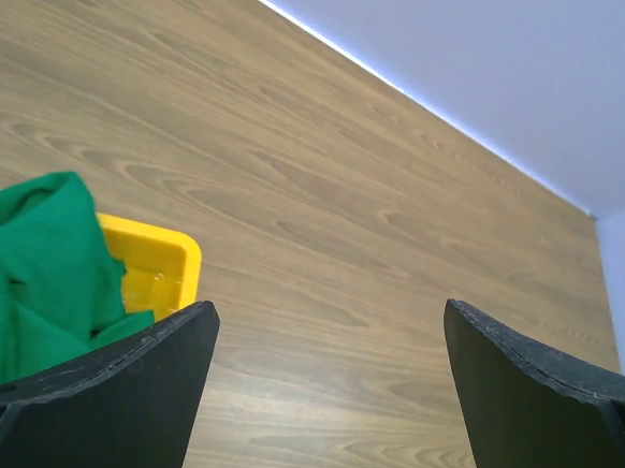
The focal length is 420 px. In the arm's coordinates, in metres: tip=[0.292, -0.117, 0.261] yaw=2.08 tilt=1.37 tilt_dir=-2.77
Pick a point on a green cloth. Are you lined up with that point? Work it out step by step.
Green cloth: at (62, 311)
Where the gripper would land if lowered straight down: (168, 395)
Gap right in the image: about -0.083 m
Gap up in the image: about 0.027 m
Image right, in the arm's axes = (cos(yaw), sin(yaw)) = (cos(2.08), sin(2.08)) = (-0.487, 0.873)
Image up, in the arm's axes = (-sin(yaw), cos(yaw)) = (-0.873, -0.487)
Move = gap right * image right + gap up * image up = -0.083 * (-0.487, 0.873) + 0.027 * (-0.873, -0.487) = (0.017, -0.086) m
Goal = tip + move = (0.292, -0.117) + (0.017, -0.086) = (0.309, -0.203) m
Length of the move = sqrt(0.017^2 + (-0.086)^2) = 0.088 m
Lined up (within 0.02 m)? 0.088 >= 0.02, so no
